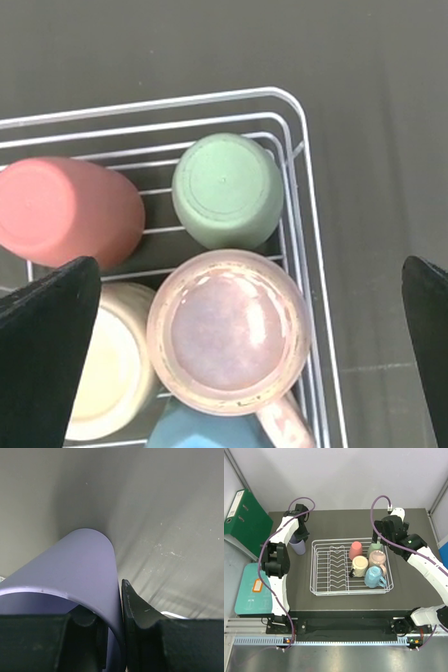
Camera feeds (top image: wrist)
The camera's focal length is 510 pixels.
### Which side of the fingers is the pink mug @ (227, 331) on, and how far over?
1.4 centimetres to the left

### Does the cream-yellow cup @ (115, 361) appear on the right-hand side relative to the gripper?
no

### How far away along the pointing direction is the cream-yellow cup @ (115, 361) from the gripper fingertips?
3.1 centimetres

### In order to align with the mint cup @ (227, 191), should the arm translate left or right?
left

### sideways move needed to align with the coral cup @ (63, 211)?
10.4 centimetres to the left

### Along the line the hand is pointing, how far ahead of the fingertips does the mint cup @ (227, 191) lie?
10.0 centimetres

